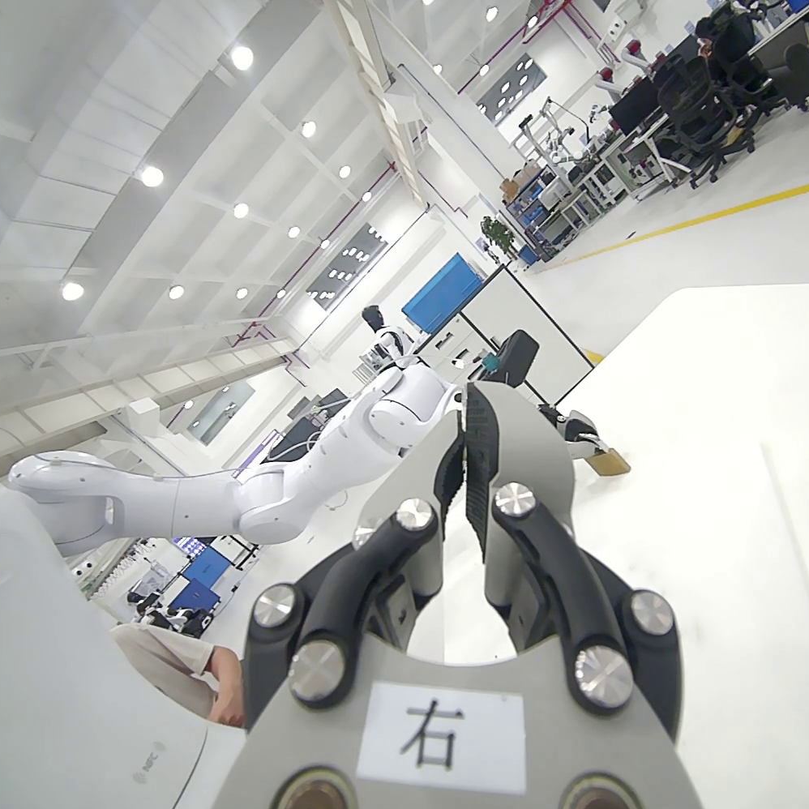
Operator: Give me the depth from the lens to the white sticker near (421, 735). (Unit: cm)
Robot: roughly 5.1 cm
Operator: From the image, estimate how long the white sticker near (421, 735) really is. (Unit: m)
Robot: roughly 0.022 m
